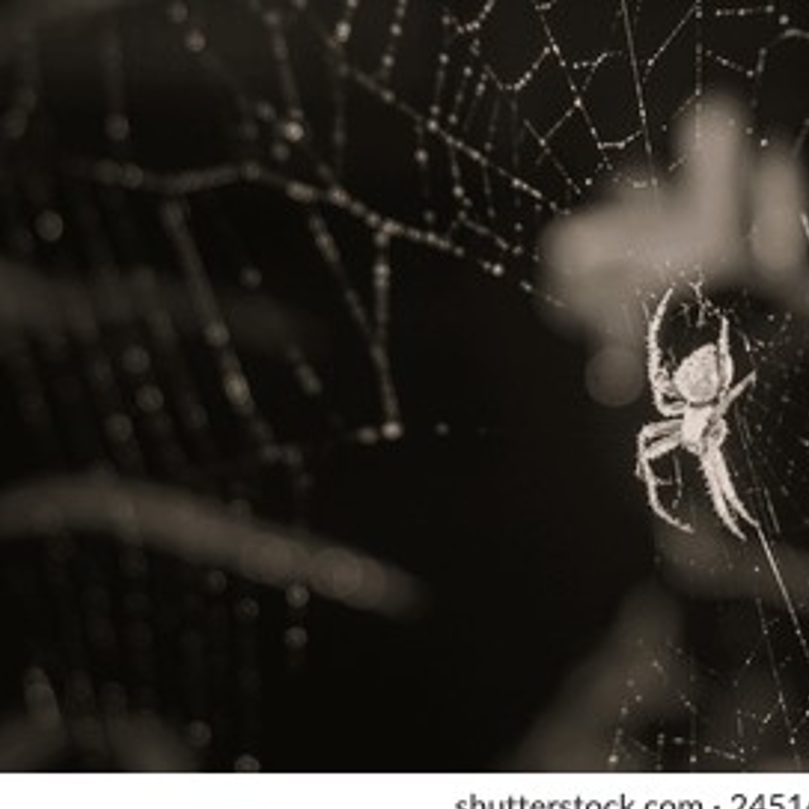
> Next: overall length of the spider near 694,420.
3.0 centimetres.
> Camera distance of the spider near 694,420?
I'd estimate 30.8 centimetres.
